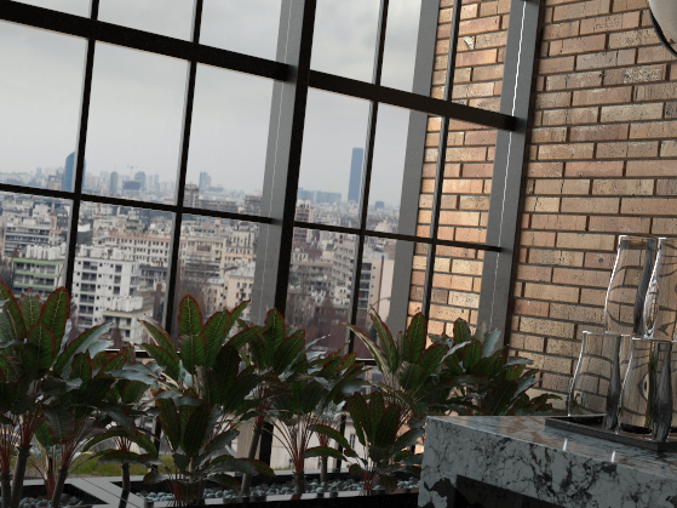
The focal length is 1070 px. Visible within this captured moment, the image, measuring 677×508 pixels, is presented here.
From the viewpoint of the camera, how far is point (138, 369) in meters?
3.03

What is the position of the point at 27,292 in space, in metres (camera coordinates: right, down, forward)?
(-0.91, 0.11, 3.07)

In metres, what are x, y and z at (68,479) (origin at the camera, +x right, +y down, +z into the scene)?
(-0.83, 0.69, 3.22)

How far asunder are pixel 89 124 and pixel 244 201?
66 centimetres

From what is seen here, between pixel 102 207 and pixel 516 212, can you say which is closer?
pixel 102 207

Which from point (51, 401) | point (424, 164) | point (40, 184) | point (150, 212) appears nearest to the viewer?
point (51, 401)

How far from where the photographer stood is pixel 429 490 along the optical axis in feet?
7.36

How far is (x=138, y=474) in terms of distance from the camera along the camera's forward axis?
3.62 meters

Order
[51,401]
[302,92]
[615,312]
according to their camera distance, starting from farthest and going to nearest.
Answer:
[302,92] > [51,401] > [615,312]

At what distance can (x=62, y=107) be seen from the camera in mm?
3370

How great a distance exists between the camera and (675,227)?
13.5 feet

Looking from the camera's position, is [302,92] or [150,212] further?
[302,92]

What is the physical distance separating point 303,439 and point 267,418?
208 millimetres

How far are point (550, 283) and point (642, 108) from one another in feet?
2.56

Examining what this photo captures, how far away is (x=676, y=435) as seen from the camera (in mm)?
2259

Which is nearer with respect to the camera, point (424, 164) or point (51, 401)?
point (51, 401)

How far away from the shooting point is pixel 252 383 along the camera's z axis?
10.6ft

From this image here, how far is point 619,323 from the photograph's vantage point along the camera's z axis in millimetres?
2304

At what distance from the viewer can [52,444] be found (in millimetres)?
3093

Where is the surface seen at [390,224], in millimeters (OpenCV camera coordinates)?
(203, -114, 4299)

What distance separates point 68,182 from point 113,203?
17 cm

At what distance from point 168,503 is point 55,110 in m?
1.28

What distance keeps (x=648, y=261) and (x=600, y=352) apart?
0.71 ft
